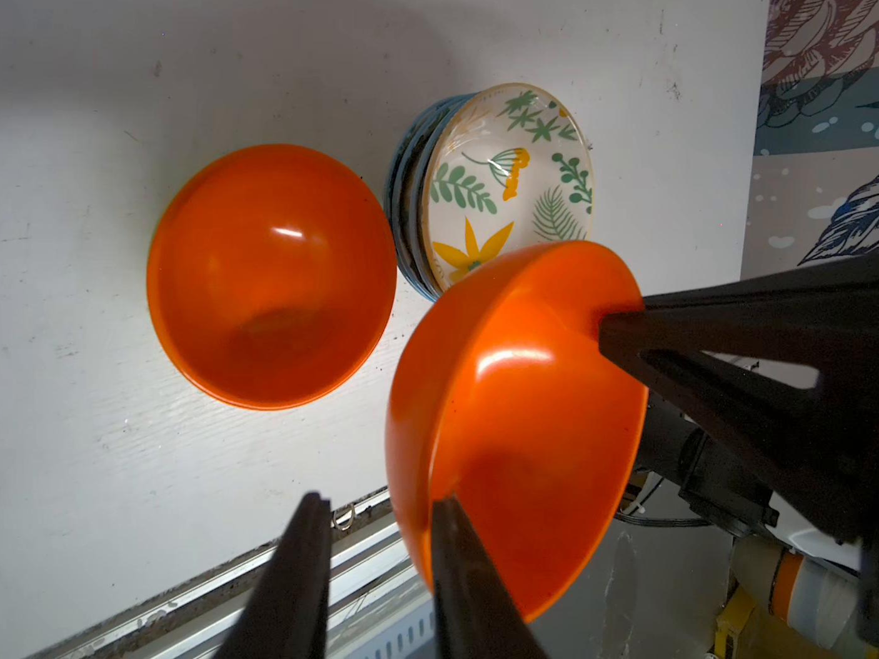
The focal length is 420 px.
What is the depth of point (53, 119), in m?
0.20
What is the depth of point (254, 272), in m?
0.23
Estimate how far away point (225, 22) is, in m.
0.23
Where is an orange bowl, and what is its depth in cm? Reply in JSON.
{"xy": [274, 259], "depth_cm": 23.1}
